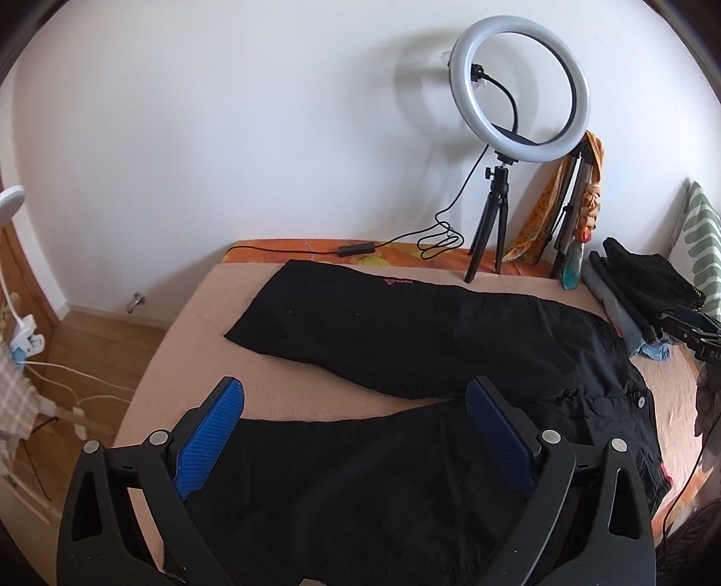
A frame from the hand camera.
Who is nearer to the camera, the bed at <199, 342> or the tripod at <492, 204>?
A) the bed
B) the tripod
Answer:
A) the bed
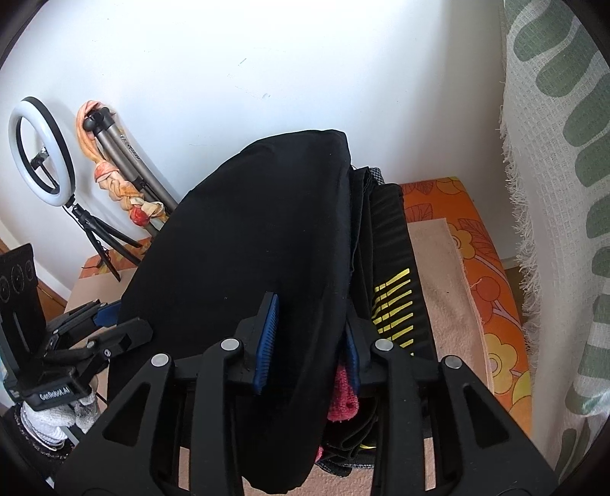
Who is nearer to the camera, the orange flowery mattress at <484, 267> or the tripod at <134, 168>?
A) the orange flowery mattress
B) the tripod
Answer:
A) the orange flowery mattress
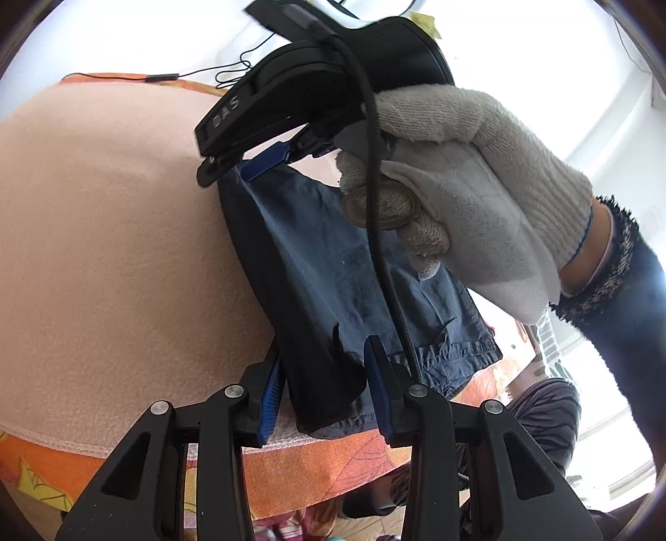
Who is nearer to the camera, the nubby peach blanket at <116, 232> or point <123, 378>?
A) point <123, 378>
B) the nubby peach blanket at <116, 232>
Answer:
A) point <123, 378>
